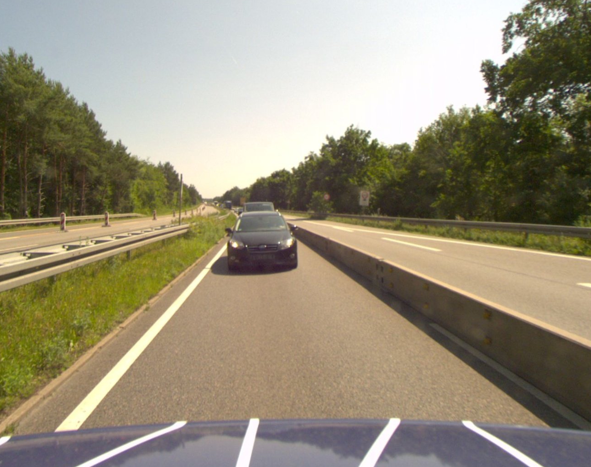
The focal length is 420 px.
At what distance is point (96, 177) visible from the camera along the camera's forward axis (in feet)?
164

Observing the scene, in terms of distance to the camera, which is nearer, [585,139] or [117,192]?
[585,139]

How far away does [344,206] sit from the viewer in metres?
51.0

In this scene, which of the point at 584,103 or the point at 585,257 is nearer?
the point at 585,257

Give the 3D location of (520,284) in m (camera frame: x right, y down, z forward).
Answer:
(4.54, 1.01, 9.08)

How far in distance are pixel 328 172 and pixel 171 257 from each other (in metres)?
42.8

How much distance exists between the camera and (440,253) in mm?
14476

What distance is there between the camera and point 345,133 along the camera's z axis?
55.8 metres

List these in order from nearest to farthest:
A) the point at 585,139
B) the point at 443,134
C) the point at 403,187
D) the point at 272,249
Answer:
1. the point at 272,249
2. the point at 585,139
3. the point at 443,134
4. the point at 403,187

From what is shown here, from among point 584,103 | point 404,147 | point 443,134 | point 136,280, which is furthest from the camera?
point 404,147

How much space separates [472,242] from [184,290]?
1362 centimetres

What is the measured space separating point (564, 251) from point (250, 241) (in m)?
9.39

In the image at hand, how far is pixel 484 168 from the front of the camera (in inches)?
1663

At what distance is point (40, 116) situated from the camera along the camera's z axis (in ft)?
102

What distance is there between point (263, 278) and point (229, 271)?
1.08 m

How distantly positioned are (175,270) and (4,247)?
10317 mm

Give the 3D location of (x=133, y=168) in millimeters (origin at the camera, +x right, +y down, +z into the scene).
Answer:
(-26574, -10635, 64874)

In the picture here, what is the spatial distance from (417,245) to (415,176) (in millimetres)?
38127

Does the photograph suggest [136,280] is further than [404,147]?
No

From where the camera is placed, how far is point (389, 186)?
54.2 metres

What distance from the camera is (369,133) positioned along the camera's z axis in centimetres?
5478

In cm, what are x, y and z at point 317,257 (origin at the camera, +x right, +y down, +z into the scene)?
(66, 77, 1390)

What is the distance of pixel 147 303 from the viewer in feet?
22.7
